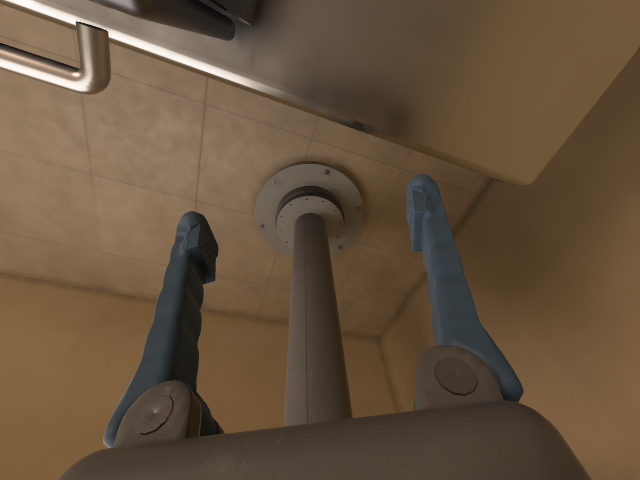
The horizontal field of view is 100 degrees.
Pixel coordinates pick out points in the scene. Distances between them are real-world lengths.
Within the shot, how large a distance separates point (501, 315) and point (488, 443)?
1.31 metres

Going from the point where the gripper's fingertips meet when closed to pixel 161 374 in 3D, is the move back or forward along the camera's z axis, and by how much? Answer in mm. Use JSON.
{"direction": "back", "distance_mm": 94}

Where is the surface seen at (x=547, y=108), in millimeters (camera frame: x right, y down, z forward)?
(361, -209, 429)

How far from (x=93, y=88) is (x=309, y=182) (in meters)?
1.08

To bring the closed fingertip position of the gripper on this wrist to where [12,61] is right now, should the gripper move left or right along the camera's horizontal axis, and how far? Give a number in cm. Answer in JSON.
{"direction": "left", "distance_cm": 18.8}

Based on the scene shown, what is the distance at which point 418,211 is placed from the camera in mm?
134

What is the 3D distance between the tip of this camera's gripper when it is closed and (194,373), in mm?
108

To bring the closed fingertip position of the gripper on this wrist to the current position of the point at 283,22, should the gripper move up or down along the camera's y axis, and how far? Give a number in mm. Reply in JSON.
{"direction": "up", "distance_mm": 268}

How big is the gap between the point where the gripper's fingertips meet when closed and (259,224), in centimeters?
121.9

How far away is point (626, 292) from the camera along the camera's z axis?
2.500 ft

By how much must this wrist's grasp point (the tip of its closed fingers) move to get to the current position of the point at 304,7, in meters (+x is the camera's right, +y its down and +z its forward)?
(-0.012, -0.281, 0.171)

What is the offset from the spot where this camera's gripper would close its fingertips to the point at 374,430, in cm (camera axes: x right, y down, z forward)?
(1.8, 5.2, -12.5)

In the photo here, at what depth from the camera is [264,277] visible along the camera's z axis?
5.284 ft

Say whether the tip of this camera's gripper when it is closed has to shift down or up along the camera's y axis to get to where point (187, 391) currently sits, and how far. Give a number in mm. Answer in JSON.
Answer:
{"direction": "down", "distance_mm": 57}

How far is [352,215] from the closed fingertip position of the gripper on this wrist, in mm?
1197

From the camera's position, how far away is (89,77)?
0.587ft

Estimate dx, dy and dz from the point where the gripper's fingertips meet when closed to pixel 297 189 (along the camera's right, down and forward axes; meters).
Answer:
(-0.095, -0.215, 1.066)

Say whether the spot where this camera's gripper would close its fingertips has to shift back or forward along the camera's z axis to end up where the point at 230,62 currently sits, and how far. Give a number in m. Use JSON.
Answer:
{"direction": "forward", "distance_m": 0.199}

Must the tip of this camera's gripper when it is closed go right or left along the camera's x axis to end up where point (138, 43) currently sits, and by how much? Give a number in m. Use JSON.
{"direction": "left", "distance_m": 0.233}

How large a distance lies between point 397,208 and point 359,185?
0.25m
